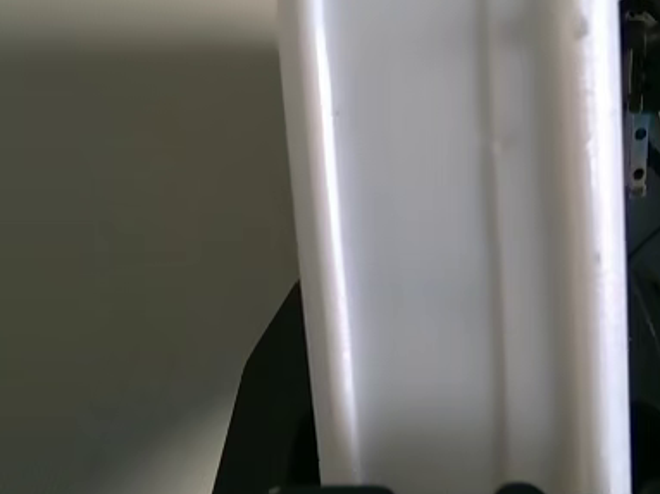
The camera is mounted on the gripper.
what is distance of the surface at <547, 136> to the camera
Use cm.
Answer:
6.0 cm
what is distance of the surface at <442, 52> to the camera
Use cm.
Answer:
6.1 cm
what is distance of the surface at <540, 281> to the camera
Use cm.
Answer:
6.2 cm
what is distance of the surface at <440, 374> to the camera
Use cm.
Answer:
6.5 cm
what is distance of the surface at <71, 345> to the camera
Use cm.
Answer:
12.4 cm
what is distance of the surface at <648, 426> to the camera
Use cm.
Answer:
7.1 cm
